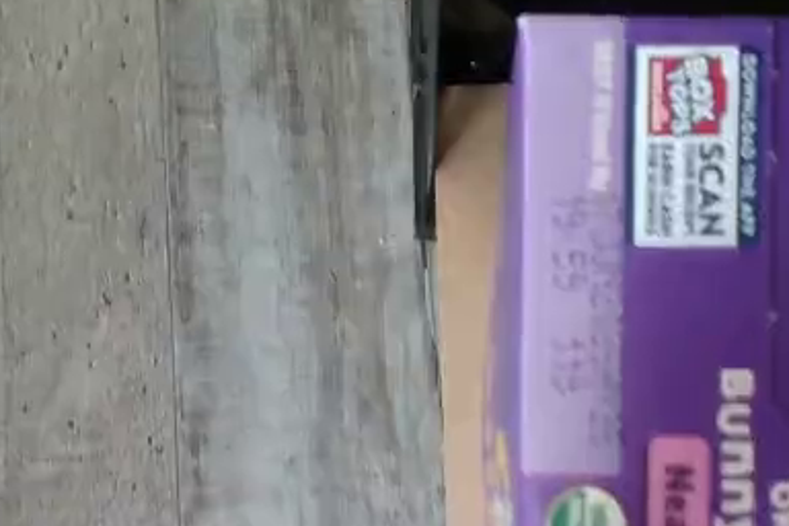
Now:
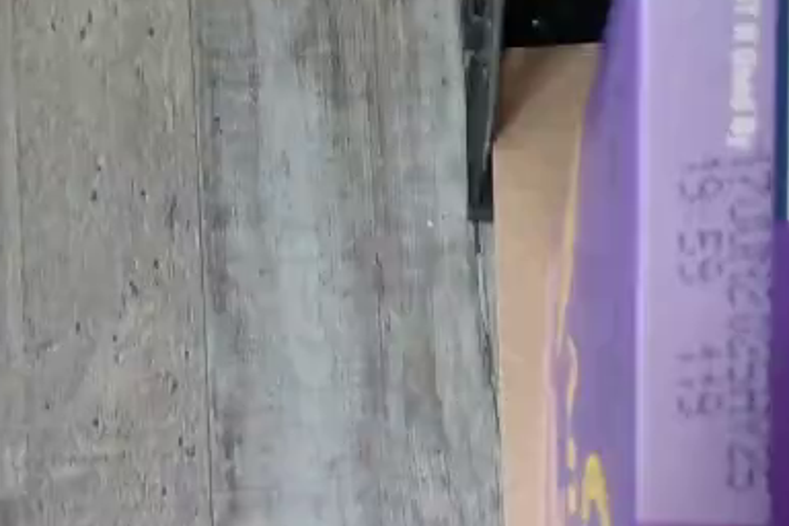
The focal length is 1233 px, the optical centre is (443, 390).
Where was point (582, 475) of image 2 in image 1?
[495, 449]
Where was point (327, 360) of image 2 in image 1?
[286, 366]
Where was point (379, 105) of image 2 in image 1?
[334, 133]
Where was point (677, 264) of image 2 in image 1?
[552, 276]
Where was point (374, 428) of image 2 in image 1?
[330, 428]
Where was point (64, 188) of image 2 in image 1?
[42, 207]
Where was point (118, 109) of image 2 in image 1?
[92, 135]
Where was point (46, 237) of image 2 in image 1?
[24, 252]
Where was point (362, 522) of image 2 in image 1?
[318, 515]
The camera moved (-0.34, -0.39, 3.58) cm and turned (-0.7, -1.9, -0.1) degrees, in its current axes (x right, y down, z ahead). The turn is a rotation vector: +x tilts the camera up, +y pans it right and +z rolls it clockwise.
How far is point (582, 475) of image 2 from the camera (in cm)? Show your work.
Same point in image 1: (495, 449)
Lens distortion: small
Without the rotation = (495, 449) rotated by (0.7, 1.9, 0.1) degrees = (536, 434)
Disparity in x = 536 - 582 = -46 px
Pixels from centre = 536 - 443 = 93 px
Depth = (focal length * move right - pixels from centre * move ahead) / disparity = (1233 * (-0.34) - 93 * 3.58) / (-46) = (-419.22 - 332.94) / (-46) = -752.16 / (-46) = 16.4 cm
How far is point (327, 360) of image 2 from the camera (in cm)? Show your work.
Same point in image 1: (286, 366)
Lens distortion: small
Without the rotation = (286, 366) rotated by (0.7, 1.9, 0.1) degrees = (327, 351)
Disparity in y = 351 - 360 = -9 px, too small to triangulate
Depth ≈ 39.0 cm
